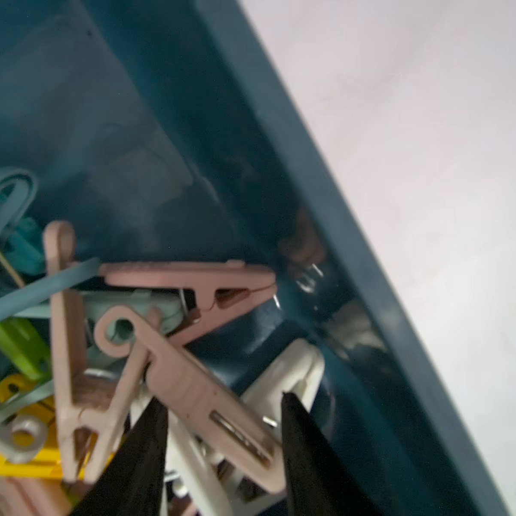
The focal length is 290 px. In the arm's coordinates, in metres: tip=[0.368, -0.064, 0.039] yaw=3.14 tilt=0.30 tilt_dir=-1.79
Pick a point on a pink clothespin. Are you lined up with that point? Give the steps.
Pink clothespin: at (204, 392)
Where the gripper would land: (226, 412)
Gap right in the image ~ -0.007 m
Gap up in the image ~ 0.010 m
Image right, in the arm's axes = (cos(yaw), sin(yaw)) = (cos(3.14), sin(3.14)) = (-1.000, 0.002)
Image up, in the arm's axes = (-sin(yaw), cos(yaw)) = (-0.002, -1.000)
Move = gap right * image right + gap up * image up = -0.007 * (-1.000, 0.002) + 0.010 * (-0.002, -1.000) = (0.007, -0.010) m
New position = tip + move = (0.368, -0.064) + (0.007, -0.010) = (0.375, -0.074) m
Length of the move = sqrt(0.007**2 + (-0.010)**2) = 0.012 m
Lined up (within 0.02 m)? 0.012 < 0.02, so yes
